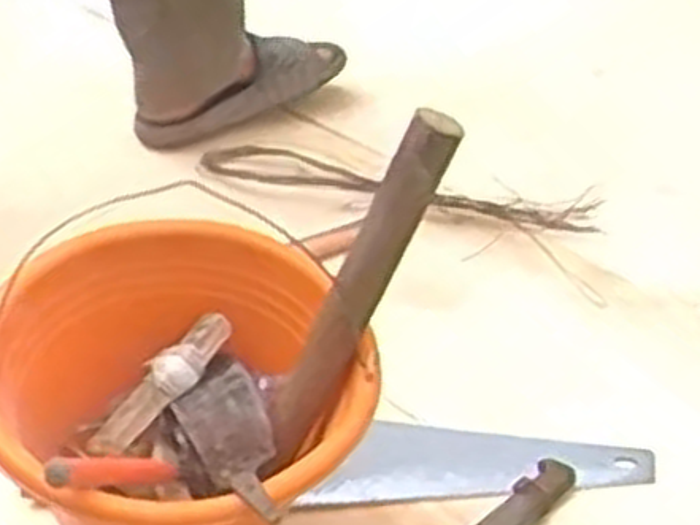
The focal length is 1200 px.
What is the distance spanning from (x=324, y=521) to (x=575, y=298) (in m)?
0.376

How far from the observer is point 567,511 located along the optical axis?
0.924m

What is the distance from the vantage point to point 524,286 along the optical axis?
1173mm

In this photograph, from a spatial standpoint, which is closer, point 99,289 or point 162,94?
point 99,289

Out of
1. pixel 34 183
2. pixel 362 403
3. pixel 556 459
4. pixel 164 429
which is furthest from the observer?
pixel 34 183

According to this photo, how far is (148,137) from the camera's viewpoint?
135.3cm

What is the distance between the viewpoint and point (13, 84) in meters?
1.642

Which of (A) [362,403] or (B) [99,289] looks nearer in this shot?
(A) [362,403]

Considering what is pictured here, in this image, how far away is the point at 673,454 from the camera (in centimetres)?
108.3

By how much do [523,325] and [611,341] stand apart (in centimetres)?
8.9

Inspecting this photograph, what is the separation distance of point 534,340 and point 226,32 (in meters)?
0.461

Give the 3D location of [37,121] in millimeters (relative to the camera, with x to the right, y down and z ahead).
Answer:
(-407, -184, 1604)

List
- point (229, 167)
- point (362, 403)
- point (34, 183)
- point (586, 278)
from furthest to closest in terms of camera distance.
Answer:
1. point (34, 183)
2. point (229, 167)
3. point (586, 278)
4. point (362, 403)

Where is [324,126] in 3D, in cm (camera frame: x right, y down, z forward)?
(-3.0, -16.5, 146.0)

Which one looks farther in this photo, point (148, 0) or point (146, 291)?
point (148, 0)

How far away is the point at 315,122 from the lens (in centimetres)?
145.7

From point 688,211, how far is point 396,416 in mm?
642

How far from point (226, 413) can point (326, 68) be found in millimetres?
696

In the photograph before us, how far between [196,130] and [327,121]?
0.178 meters

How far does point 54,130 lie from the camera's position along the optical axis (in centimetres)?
159.1

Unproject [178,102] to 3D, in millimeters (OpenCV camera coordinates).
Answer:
(-172, -162, 1231)

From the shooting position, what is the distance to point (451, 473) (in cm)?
93.1

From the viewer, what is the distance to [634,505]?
3.030 feet
